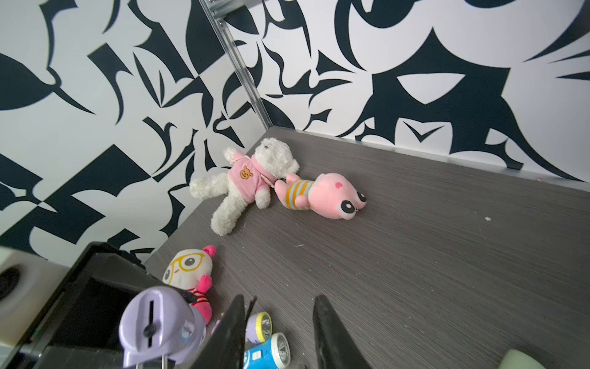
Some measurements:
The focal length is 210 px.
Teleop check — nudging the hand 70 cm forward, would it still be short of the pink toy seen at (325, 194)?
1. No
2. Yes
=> 1.
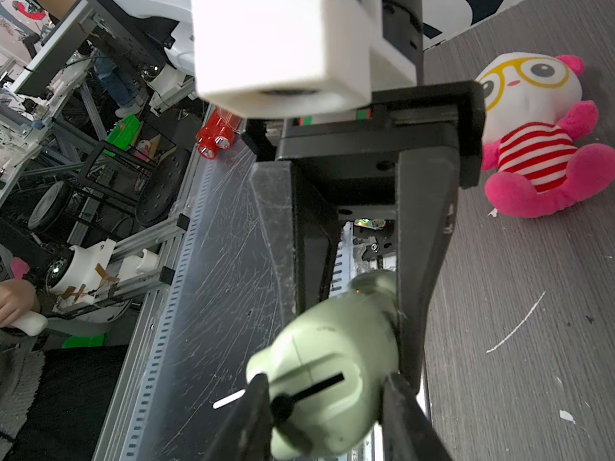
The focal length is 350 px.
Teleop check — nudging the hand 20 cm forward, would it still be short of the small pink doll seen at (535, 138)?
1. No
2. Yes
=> 2.
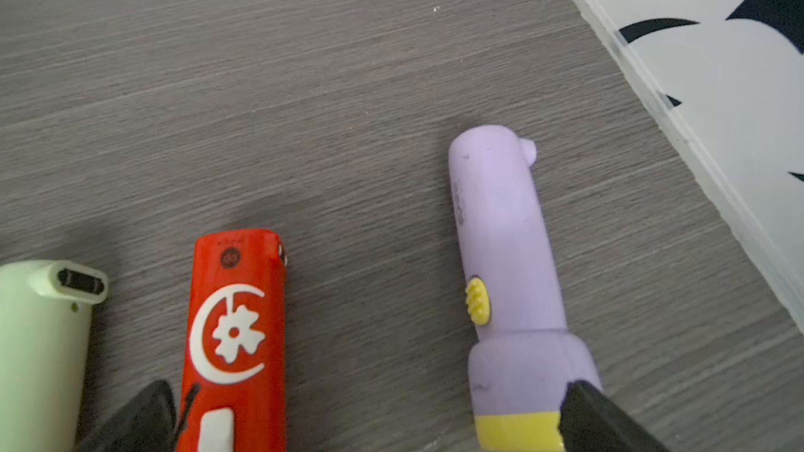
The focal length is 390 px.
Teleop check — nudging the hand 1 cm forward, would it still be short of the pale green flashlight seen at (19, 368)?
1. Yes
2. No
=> 1.
